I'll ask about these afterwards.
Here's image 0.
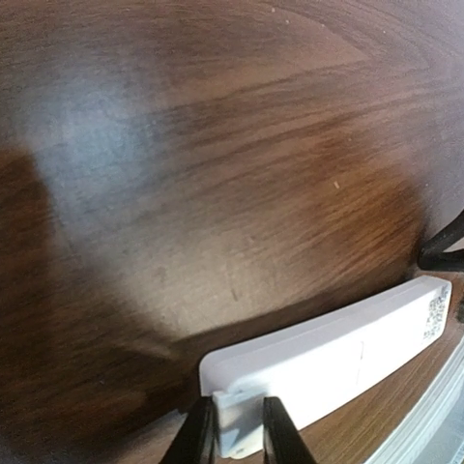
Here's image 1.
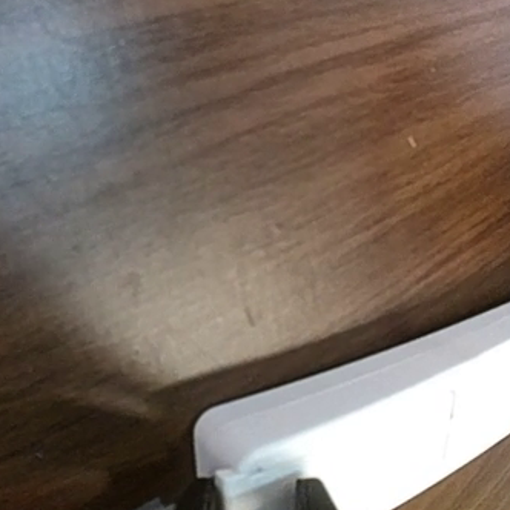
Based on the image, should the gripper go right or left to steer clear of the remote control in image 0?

left

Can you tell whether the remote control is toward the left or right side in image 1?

right

